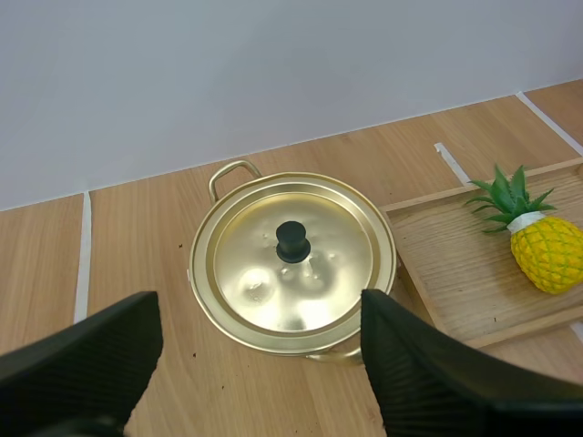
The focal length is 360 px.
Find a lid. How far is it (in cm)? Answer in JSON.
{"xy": [319, 247], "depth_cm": 29.5}
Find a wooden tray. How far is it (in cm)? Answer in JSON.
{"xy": [455, 274], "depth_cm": 34.9}
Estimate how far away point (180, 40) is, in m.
0.335
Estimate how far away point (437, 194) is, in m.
0.389
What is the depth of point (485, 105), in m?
0.510
